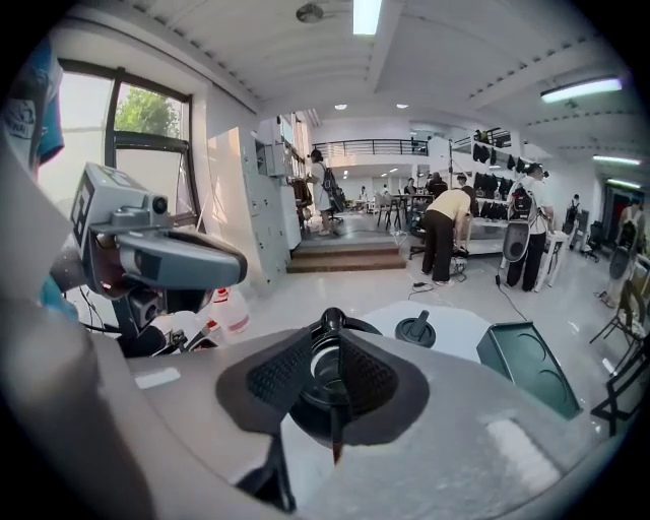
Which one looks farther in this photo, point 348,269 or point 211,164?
point 348,269

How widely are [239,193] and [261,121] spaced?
76.54 inches

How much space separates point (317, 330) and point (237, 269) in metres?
0.108

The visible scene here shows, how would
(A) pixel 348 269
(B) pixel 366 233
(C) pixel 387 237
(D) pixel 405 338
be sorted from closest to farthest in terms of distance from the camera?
(D) pixel 405 338 → (A) pixel 348 269 → (C) pixel 387 237 → (B) pixel 366 233

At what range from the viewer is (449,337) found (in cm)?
28.9

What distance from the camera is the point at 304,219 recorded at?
3.506m

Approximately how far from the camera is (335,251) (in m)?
2.396

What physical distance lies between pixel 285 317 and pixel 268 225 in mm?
1051

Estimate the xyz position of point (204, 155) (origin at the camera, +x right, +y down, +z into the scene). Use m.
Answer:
(-1.234, -1.010, 1.173)

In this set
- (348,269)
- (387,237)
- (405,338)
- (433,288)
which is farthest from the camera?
(387,237)

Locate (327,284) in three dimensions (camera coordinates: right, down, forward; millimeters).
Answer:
(32, 373, 1839)

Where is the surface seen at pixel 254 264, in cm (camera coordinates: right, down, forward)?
(-75.3, 11.2, 155.4)

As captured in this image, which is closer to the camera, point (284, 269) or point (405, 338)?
point (405, 338)

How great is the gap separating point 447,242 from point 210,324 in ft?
8.021

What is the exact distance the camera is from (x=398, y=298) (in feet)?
4.814

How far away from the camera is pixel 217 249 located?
106mm

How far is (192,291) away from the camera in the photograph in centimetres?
10.2

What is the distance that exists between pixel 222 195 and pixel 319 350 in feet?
5.547

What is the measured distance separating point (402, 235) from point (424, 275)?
41.58 inches

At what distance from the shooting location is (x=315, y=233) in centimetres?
328.1

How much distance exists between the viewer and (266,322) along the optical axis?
51.87 inches

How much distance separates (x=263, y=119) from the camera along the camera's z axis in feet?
6.655

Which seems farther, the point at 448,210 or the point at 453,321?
the point at 448,210
